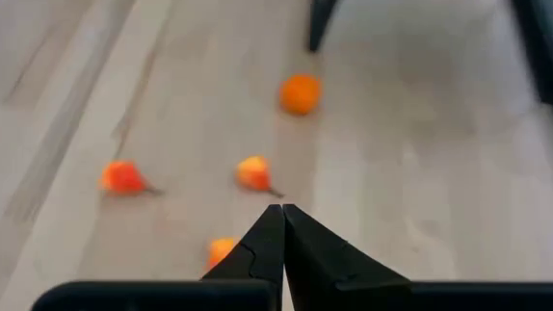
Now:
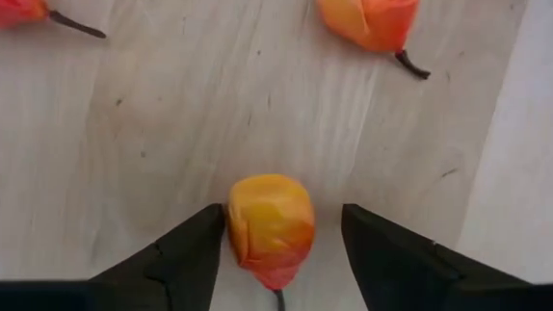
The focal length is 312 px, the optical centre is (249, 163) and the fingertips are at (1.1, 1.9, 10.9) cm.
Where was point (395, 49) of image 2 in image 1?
[267, 188]
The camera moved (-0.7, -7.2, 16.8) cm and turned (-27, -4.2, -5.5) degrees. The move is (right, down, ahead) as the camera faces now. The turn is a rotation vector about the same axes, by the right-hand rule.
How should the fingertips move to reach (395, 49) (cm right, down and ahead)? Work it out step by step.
Match in image 1: (267, 188)
Lens distortion: small
Corrected for the turn = (267, 188) rotated by (27, 4.2, 5.5) degrees = (298, 37)
Disparity in x = 298 - 395 = -97 px
Pixels from centre = 298 - 249 = 49 px
Depth = (focal length × move right - pixels from centre × move ahead) / disparity = (312 × (-0.7) - 49 × 16.8) / (-97) = (-218.4 - 823.2) / (-97) = -1041.6 / (-97) = 10.7 cm
Right of the camera = (x - centre x) × depth / focal length = (395 - 249) × 10.7 / 312 = 5.0 cm
Down from the camera = (y - centre y) × depth / focal length = (49 - 163) × 10.7 / 312 = -3.9 cm
From the fingertips = (right, down, depth) - fingertips = (5.0, -3.9, 10.7) - (1.1, 1.9, 10.9) = (3.9, -5.8, -0.2) cm
Would the fingertips close on that exact spot? no
